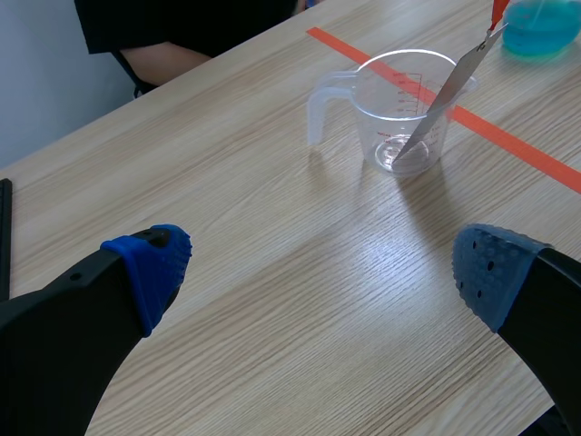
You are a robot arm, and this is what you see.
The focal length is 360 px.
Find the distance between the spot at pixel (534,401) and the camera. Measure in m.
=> 0.226 metres
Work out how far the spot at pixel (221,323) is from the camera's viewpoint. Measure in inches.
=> 11.9 inches
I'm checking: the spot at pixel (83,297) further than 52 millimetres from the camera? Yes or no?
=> yes
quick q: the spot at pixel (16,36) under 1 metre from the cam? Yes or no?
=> yes
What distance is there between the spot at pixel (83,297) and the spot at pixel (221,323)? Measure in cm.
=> 24.0 centimetres
